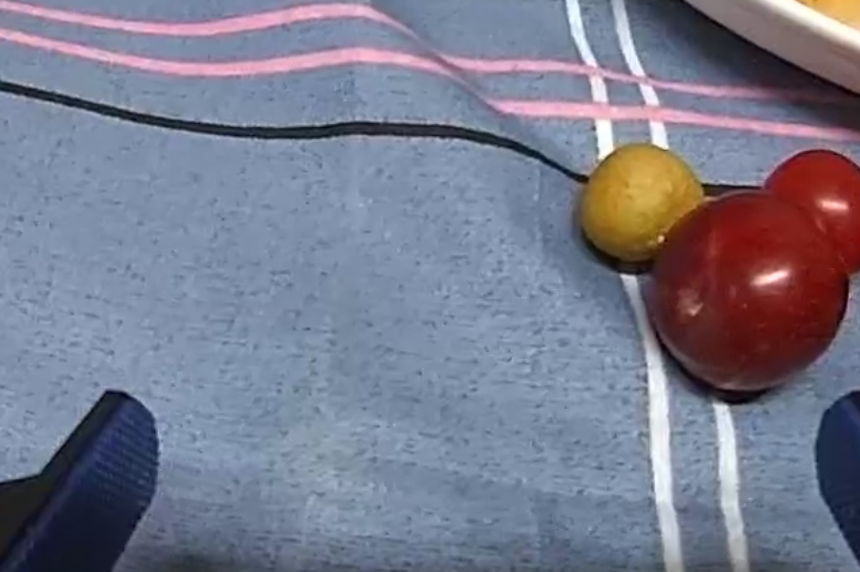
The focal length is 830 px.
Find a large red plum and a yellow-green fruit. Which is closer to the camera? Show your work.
Large red plum: at (745, 289), depth ~ 14.3 cm
Yellow-green fruit: at (640, 198), depth ~ 16.9 cm
Comparison: 14.3 < 16.9
Closer: large red plum
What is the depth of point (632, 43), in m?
0.230
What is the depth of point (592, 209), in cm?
17.4
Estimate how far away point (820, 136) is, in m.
0.208
